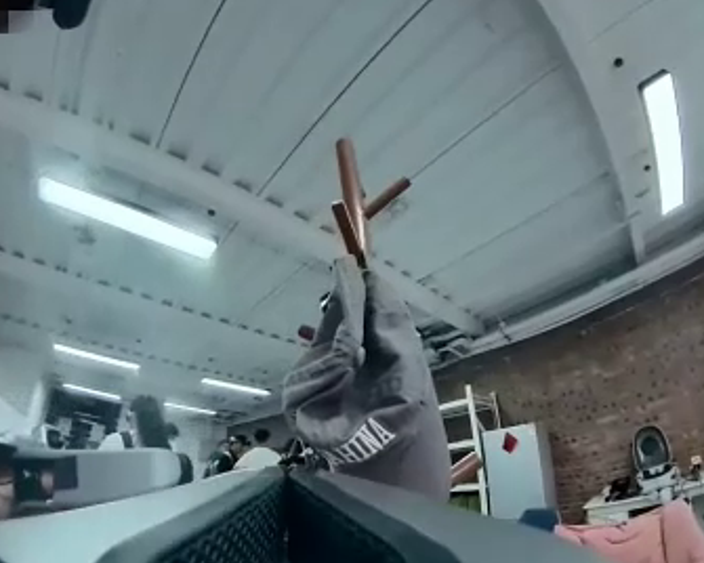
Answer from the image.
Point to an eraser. not in frame
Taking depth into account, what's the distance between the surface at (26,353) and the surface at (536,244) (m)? about 6.39 metres
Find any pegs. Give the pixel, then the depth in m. (352,192), 0.48 metres
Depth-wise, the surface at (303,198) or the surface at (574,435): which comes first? the surface at (303,198)
